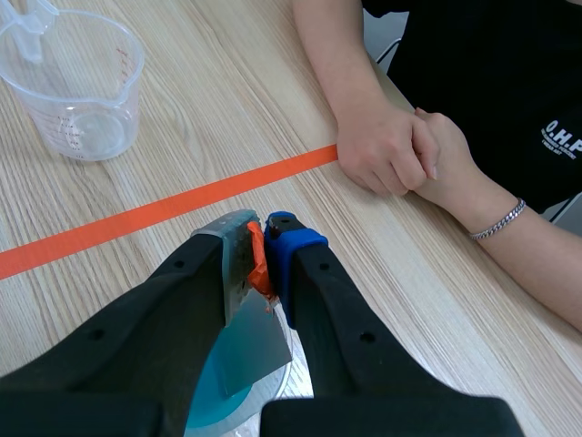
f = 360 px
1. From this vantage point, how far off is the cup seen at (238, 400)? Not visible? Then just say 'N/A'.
The depth is 22.9cm.
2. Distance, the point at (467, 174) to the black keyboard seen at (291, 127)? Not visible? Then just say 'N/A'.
N/A
